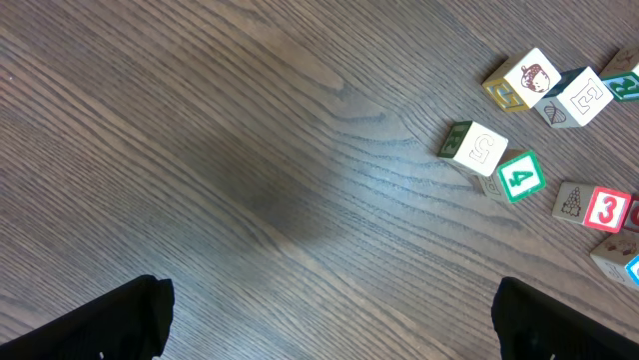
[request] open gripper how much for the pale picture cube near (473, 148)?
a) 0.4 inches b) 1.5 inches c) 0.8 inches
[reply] b
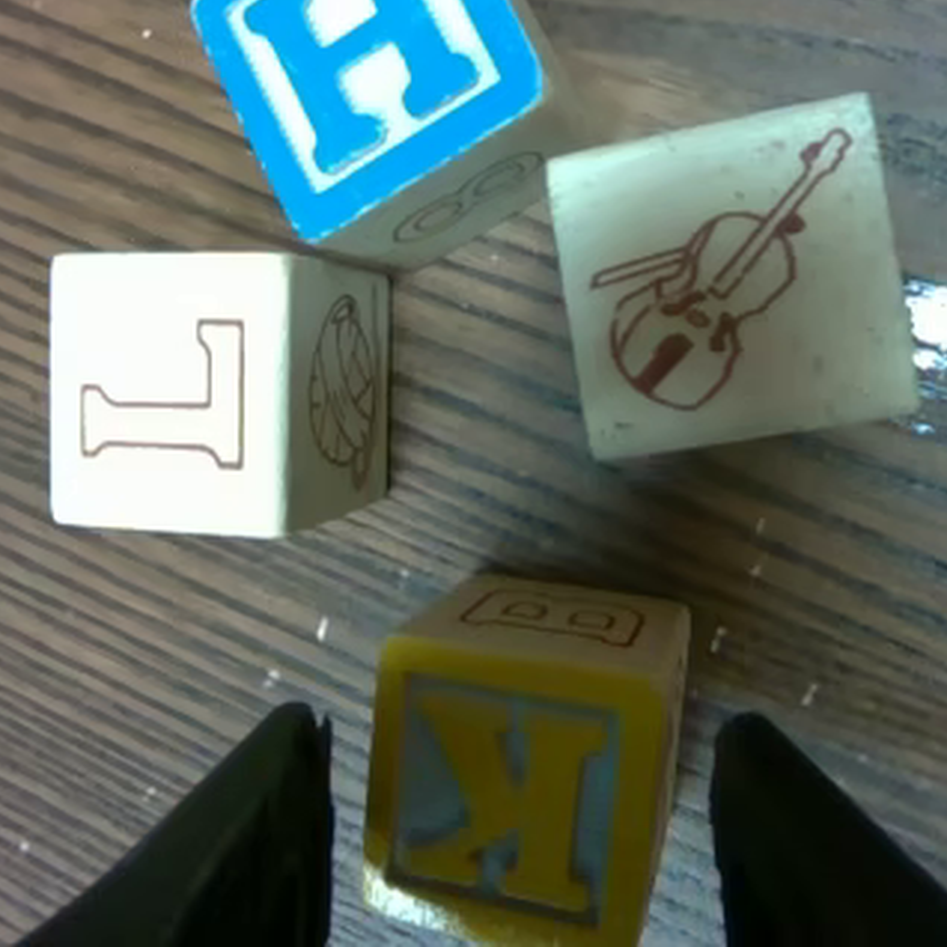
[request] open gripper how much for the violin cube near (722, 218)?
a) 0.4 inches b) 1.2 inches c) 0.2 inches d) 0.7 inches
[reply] b
